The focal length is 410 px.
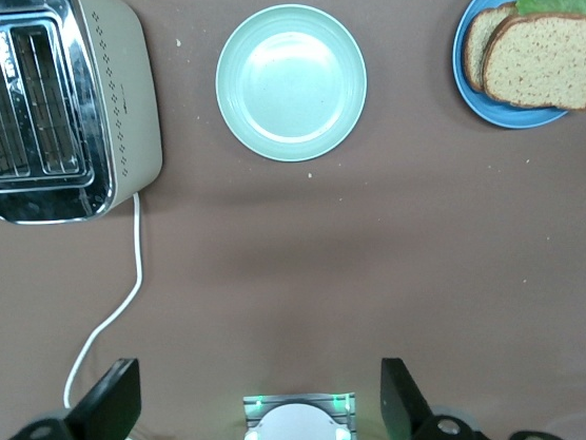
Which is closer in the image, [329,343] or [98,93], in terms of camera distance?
[98,93]

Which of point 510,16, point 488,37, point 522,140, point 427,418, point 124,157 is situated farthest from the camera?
point 522,140

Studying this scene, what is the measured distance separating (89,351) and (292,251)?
399 millimetres

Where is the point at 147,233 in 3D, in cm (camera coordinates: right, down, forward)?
(-22.6, 2.1, 62.8)

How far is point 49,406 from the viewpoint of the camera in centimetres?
74.0

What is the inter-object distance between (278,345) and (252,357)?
0.051m

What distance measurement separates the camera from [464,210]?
2.007ft

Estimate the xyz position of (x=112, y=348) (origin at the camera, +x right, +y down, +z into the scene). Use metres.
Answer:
(-0.311, 0.221, 0.698)

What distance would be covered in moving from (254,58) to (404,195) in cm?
28.8

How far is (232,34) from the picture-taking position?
515 millimetres

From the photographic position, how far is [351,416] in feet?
2.411

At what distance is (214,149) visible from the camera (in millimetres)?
586

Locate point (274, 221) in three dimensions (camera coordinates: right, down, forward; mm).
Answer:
(-28, 1, 620)

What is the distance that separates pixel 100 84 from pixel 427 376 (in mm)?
660

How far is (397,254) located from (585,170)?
29.4 cm

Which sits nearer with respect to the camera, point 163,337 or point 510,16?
point 510,16

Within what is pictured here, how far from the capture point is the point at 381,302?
2.173 ft

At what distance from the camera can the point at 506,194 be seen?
604 millimetres

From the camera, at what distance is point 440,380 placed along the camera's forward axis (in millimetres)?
710

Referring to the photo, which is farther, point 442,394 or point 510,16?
point 442,394

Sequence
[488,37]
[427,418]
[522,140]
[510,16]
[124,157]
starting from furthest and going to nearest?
1. [522,140]
2. [488,37]
3. [510,16]
4. [124,157]
5. [427,418]

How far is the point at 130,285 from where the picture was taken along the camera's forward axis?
0.657 meters

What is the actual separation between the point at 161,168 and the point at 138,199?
0.061 metres
